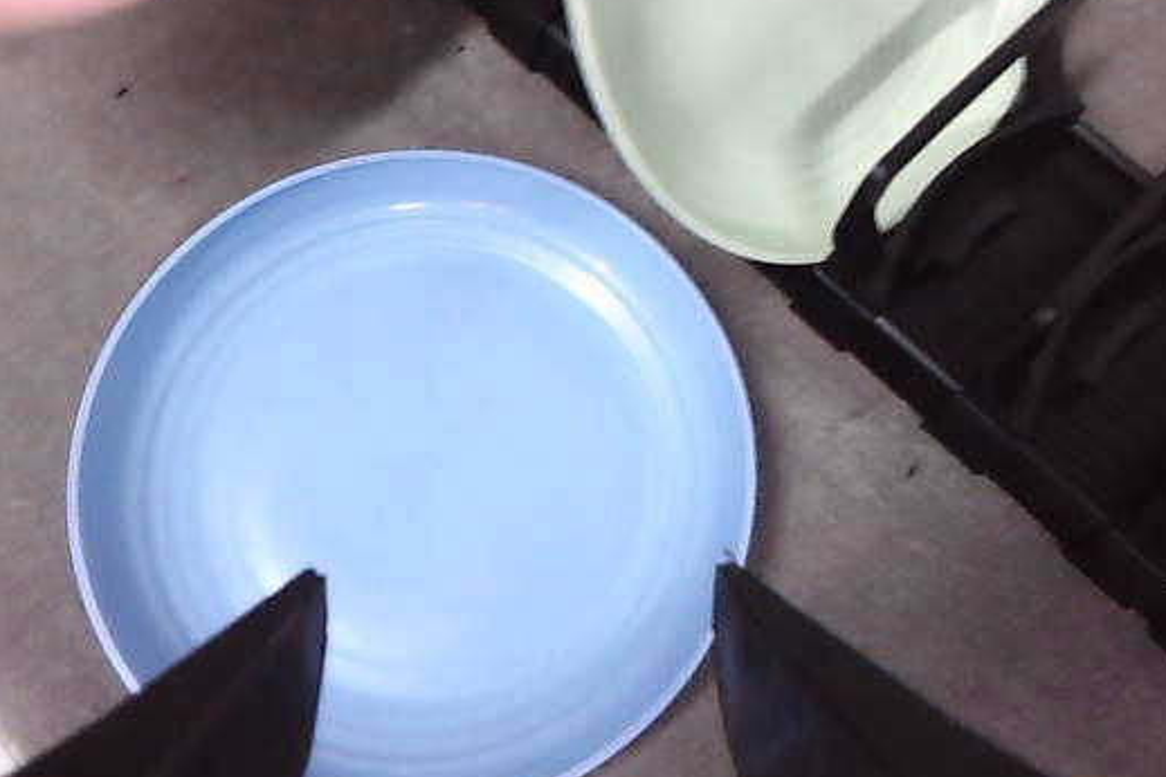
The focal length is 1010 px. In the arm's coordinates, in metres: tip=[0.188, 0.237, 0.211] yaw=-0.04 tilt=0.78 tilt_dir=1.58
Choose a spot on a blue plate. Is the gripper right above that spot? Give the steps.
Blue plate: at (418, 472)
Spot straight below the gripper: (542, 711)
Offset right in the picture ≈ -0.038 m
Offset up in the picture ≈ 0.071 m
Picture right, in the arm's axes = (cos(yaw), sin(yaw)) = (cos(-0.04), sin(-0.04)) = (0.999, -0.040)
Picture up, in the arm's axes = (-sin(yaw), cos(yaw)) = (0.040, 0.999)
Move = offset right × picture right + offset up × picture up = -0.038 × (0.999, -0.040) + 0.071 × (0.040, 0.999) = (-0.035, 0.072) m
New position = tip + move = (0.188, 0.237) + (-0.035, 0.072) = (0.153, 0.309) m
Distance to move = √((-0.035)² + 0.072²) = 0.080 m
Lined up (within 0.02 m)? 0.080 ≥ 0.02, so no
